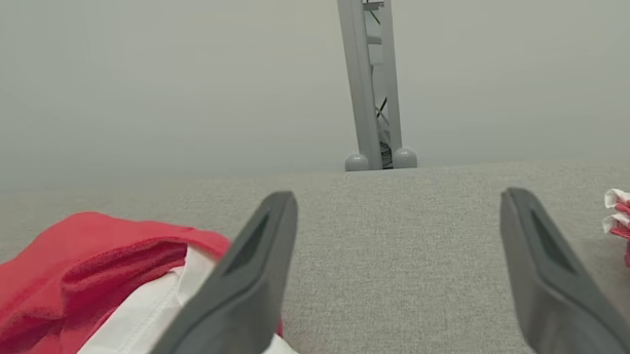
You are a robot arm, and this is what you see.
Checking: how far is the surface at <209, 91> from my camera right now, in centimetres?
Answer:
80.1 cm.
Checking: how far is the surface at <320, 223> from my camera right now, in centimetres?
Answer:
42.8 cm.
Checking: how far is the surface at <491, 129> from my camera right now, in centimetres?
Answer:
76.8 cm.
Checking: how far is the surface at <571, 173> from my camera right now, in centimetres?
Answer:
45.3 cm.
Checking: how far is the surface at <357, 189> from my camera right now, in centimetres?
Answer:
47.8 cm.
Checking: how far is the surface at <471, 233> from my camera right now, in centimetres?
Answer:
38.0 cm.
